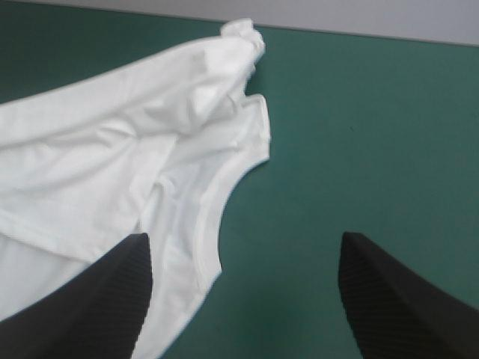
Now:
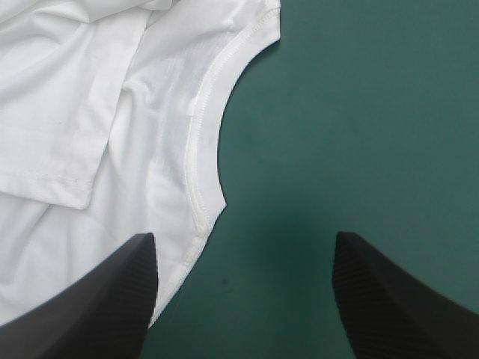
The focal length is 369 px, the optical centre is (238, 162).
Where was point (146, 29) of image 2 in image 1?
[176, 144]
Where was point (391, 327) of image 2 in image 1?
on the gripper
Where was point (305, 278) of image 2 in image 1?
[277, 331]
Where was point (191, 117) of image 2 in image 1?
[201, 205]
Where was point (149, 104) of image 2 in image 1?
[172, 195]
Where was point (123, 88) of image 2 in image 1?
[155, 183]
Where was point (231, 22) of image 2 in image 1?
[235, 144]
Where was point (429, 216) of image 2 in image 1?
hidden
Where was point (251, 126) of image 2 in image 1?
[244, 216]
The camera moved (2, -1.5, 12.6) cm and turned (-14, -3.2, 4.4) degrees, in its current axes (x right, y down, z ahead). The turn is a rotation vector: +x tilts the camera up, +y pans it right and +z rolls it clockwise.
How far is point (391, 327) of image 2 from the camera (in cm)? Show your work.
Match in image 1: it moves with the camera, so can't triangulate
Depth by eye ≈ 8.1 cm
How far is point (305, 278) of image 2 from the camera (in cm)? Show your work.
Match in image 1: (277, 331)
Lens distortion: small
Without the rotation = (277, 331) rotated by (14, 3.2, -4.4) degrees = (303, 228)
Parallax in y = 228 - 278 = -50 px
Pixels from centre = 228 - 162 = 66 px
Depth = (focal length × move down - pixels from centre × move ahead) / parallax = (369 × (-1.5) - 66 × 12.6) / (-50) = (-553.5 - 831.6) / (-50) = -1385.1 / (-50) = 27.7 cm
